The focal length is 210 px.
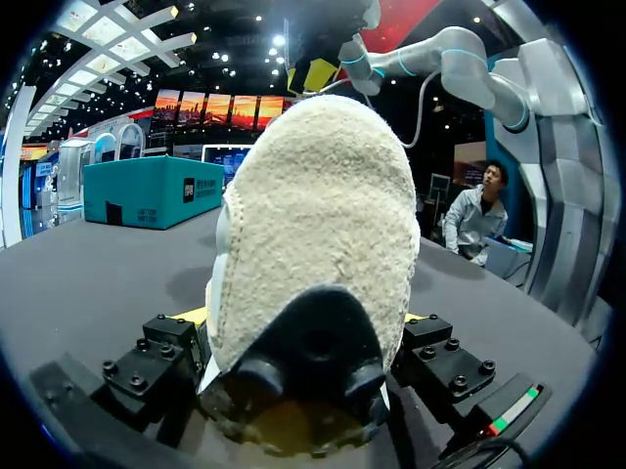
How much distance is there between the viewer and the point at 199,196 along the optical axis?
0.47 metres

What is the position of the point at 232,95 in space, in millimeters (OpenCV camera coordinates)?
(-1926, -3602, 4237)

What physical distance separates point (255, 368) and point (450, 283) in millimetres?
277

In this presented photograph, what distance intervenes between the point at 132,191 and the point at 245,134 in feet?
16.83

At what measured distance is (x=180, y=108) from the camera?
13.118ft

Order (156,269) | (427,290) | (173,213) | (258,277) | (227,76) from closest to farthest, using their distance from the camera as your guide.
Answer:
1. (258,277)
2. (156,269)
3. (427,290)
4. (173,213)
5. (227,76)

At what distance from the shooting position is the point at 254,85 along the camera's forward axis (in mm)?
4207

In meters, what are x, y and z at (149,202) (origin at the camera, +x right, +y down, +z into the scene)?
(-0.300, -0.060, 0.308)

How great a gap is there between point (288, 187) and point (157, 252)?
26.6cm

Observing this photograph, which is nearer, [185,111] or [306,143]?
[306,143]

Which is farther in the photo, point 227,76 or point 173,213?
point 227,76

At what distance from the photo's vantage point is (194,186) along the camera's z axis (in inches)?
17.01

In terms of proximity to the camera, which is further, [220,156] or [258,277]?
[220,156]

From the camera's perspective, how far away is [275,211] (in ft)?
0.18

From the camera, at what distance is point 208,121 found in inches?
170.58

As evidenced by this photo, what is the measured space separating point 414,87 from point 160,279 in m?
4.88

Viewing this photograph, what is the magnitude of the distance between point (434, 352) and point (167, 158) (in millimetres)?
426

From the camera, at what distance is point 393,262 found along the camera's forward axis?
0.06 meters

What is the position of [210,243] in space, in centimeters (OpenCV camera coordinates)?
(-14.8, 1.5, 29.5)

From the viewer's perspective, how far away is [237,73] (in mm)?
3941

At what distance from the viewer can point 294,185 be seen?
0.185 feet

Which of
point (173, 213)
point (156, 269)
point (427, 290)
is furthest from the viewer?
point (173, 213)

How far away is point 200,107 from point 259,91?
1.63m
